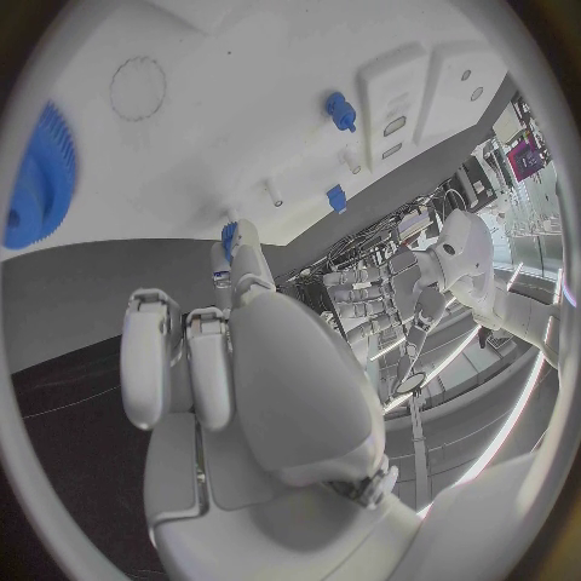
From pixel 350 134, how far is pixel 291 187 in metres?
0.065

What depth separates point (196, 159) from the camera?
72 mm

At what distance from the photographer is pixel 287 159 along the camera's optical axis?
0.350 ft

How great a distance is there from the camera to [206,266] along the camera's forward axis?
20.8 centimetres

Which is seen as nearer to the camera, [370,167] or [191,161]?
[191,161]

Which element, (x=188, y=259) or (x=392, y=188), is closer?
(x=188, y=259)

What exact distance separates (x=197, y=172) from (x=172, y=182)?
0.053 ft

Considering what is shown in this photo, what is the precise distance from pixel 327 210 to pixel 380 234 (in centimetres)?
46.6

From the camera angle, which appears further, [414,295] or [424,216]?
[424,216]

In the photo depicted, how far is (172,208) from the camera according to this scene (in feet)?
0.299

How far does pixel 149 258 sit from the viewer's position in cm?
12.2

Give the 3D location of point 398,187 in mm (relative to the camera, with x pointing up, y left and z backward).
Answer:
(171, -234, -263)

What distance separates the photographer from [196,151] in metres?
0.068

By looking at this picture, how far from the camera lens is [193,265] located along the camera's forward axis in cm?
18.3

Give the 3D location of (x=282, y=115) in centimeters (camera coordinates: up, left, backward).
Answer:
(8.0, 0.2, -7.3)

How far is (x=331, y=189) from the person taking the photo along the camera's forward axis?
6.84 inches

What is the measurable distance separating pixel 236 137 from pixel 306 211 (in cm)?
14.1
